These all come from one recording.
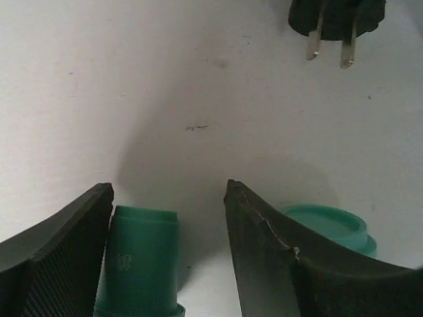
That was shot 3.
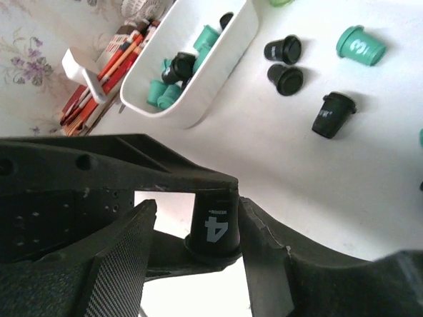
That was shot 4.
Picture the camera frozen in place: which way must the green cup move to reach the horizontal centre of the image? Left
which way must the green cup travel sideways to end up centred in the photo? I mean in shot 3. Right
